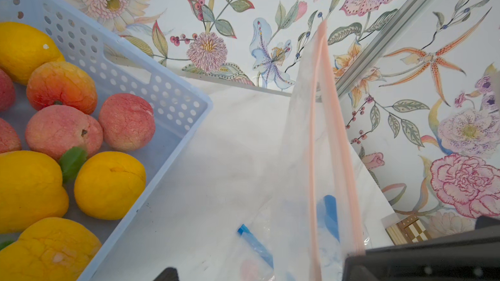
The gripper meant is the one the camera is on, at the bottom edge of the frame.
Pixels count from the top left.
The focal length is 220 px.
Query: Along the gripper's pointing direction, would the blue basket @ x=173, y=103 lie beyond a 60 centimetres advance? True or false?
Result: False
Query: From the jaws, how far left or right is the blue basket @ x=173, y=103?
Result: Left by 13.2 centimetres
